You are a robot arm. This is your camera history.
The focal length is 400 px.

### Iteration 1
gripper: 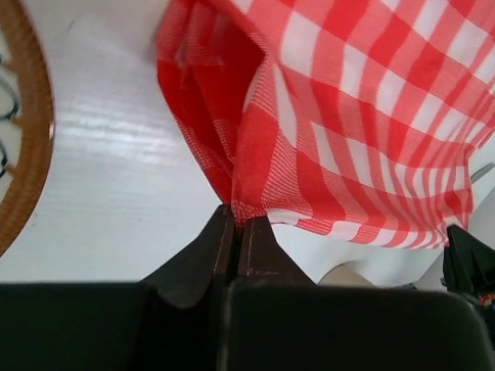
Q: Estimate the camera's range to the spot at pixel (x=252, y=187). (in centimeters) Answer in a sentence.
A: The spot at pixel (x=252, y=187) is at a depth of 14.2 cm.
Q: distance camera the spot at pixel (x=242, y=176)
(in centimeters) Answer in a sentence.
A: The spot at pixel (x=242, y=176) is at a depth of 14.2 cm.
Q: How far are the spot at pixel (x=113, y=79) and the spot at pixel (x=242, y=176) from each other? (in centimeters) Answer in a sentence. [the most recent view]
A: The distance separating the spot at pixel (x=113, y=79) and the spot at pixel (x=242, y=176) is roughly 9.3 cm.

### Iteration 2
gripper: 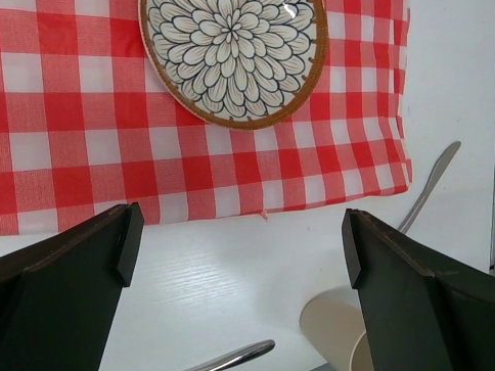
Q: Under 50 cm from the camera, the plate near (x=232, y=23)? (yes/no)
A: yes
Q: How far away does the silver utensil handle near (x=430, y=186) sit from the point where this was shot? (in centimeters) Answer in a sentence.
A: The z-distance from the camera to the silver utensil handle near (x=430, y=186) is 60.9 cm.
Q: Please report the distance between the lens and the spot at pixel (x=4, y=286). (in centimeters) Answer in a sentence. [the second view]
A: The spot at pixel (x=4, y=286) is at a depth of 7.8 cm.

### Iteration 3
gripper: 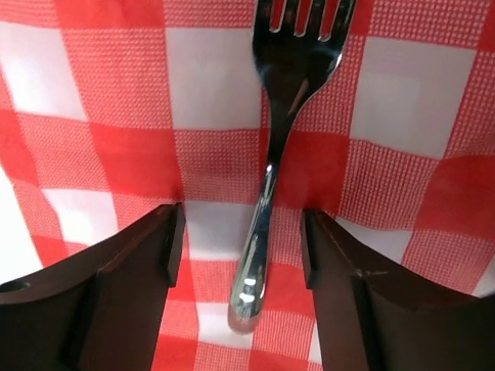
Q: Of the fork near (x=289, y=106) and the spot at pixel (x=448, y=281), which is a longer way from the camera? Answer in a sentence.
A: When the fork near (x=289, y=106) and the spot at pixel (x=448, y=281) are compared by camera distance, the farther is the spot at pixel (x=448, y=281).
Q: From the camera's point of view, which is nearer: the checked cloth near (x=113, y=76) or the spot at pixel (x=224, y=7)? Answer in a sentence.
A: The checked cloth near (x=113, y=76) and the spot at pixel (x=224, y=7) differ in depth, and the closer of them is the spot at pixel (x=224, y=7).
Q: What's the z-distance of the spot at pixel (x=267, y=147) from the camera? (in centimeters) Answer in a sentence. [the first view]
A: The distance between the lens and the spot at pixel (x=267, y=147) is 15.4 cm.
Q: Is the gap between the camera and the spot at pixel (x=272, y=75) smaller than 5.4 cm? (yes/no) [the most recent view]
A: no
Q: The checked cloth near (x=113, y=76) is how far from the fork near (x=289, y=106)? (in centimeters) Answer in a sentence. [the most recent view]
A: The fork near (x=289, y=106) and the checked cloth near (x=113, y=76) sit about 5.6 cm from each other.
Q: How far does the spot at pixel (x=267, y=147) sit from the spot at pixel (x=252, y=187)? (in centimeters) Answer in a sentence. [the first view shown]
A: The real-world distance between the spot at pixel (x=252, y=187) and the spot at pixel (x=267, y=147) is approximately 2.0 cm.
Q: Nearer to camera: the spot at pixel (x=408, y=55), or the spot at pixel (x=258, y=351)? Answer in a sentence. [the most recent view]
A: Looking at the spot at pixel (x=408, y=55) and the spot at pixel (x=258, y=351), the camera sits closer to the spot at pixel (x=408, y=55).
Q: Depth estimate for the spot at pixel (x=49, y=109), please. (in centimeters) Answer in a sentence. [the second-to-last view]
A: The depth at the spot at pixel (x=49, y=109) is 33.5 cm.
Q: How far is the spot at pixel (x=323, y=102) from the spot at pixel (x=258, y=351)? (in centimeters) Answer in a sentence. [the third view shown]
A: The straight-line distance between the spot at pixel (x=323, y=102) and the spot at pixel (x=258, y=351) is 12.6 cm.
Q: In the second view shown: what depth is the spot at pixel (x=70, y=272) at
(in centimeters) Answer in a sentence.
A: The camera is separated from the spot at pixel (x=70, y=272) by 10.3 cm.
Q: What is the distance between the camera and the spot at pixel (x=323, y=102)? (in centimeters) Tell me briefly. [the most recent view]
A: The spot at pixel (x=323, y=102) sits 11.5 cm from the camera.
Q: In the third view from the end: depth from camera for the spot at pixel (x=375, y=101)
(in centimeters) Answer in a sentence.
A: From the lens, the spot at pixel (x=375, y=101) is about 30.6 cm away.
